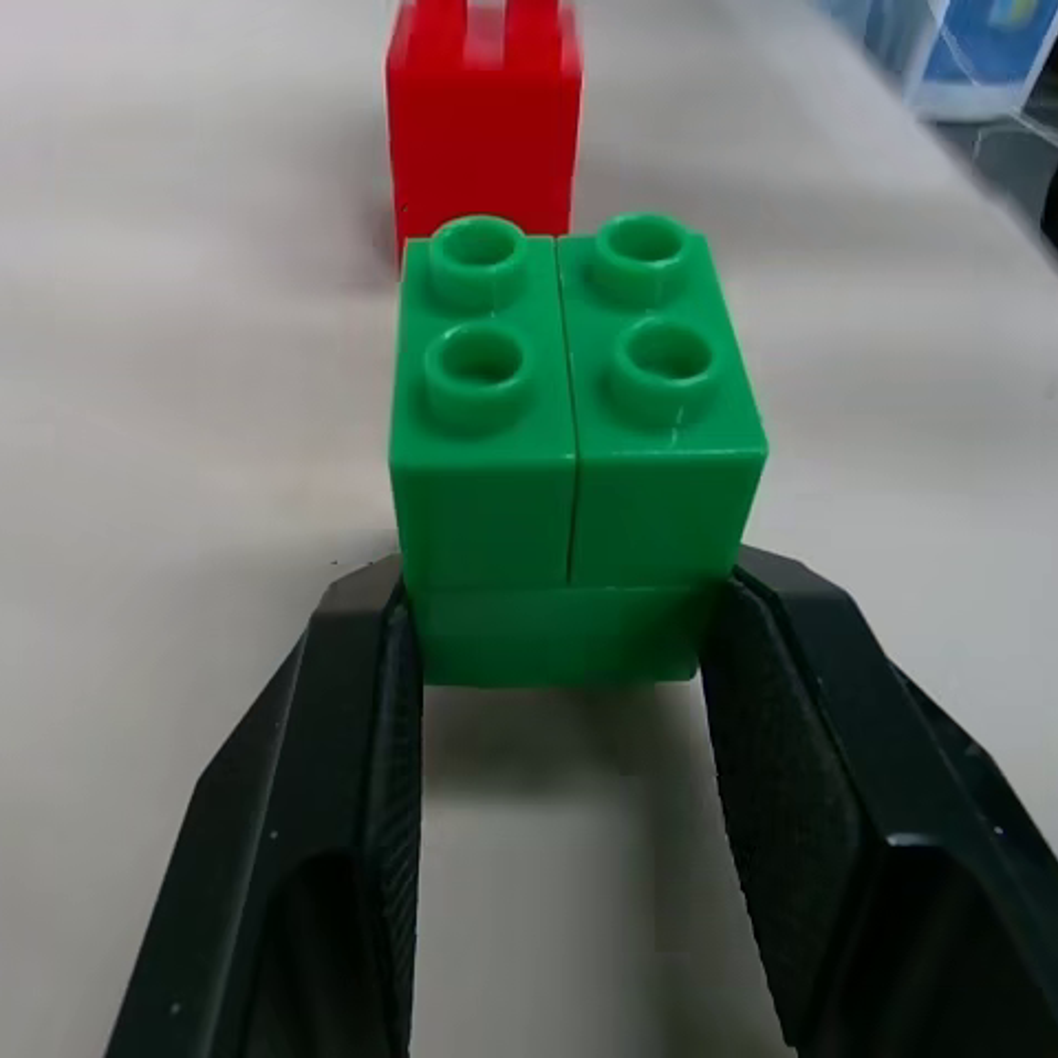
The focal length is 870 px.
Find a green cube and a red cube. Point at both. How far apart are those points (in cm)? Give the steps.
Green cube: pixel (671, 435), depth ≈ 7.7 cm
Red cube: pixel (486, 78), depth ≈ 13.3 cm
Offset across the image ≈ 6.3 cm
Depth offset = 13.3 − 7.7 = 5.6 cm
Total distance = √(offset across the image² + depth offset²) = √(6.3² + 5.6²) = 8.4 cm
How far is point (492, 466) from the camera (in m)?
0.076
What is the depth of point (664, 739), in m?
0.091
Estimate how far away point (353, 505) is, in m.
0.113
